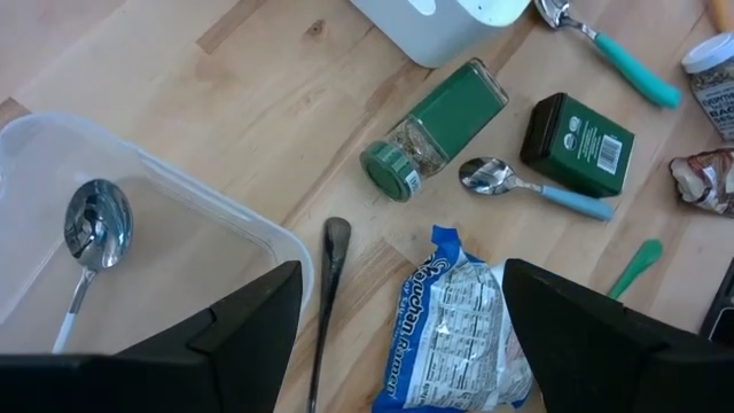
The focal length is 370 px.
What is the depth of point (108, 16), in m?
0.227
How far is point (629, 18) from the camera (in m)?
0.361
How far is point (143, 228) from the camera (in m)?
0.225
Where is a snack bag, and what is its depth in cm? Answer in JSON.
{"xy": [457, 371], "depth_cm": 23.1}
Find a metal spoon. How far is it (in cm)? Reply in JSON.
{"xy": [337, 228], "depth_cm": 25.7}
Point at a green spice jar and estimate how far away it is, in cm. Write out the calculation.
Pixel: (429, 137)
Endpoints: (415, 108), (455, 155)
Size in the image = √((455 - 415)² + (155 - 108)²) = 62 px
True size ≈ 4.0 cm
Depth = focal length × true size / size in the image = 370 × 4.0 / 62 = 23.9 cm
